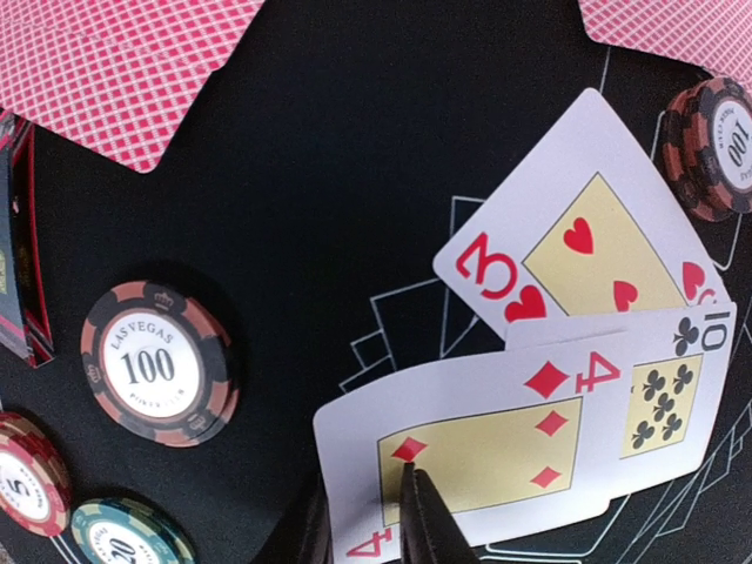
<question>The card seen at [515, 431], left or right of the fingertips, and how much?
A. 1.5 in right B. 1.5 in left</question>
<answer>A. 1.5 in right</answer>
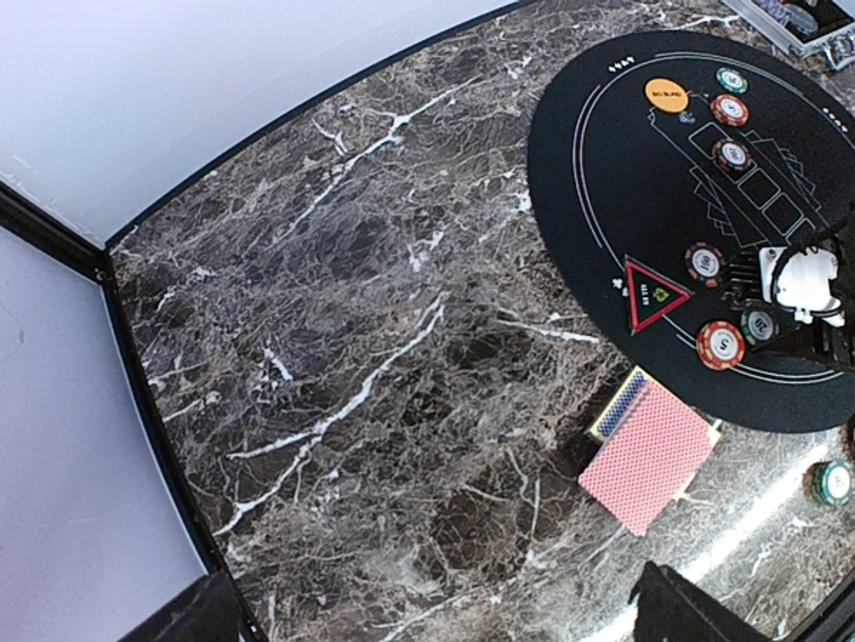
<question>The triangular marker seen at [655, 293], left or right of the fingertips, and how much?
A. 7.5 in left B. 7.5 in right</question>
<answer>B. 7.5 in right</answer>
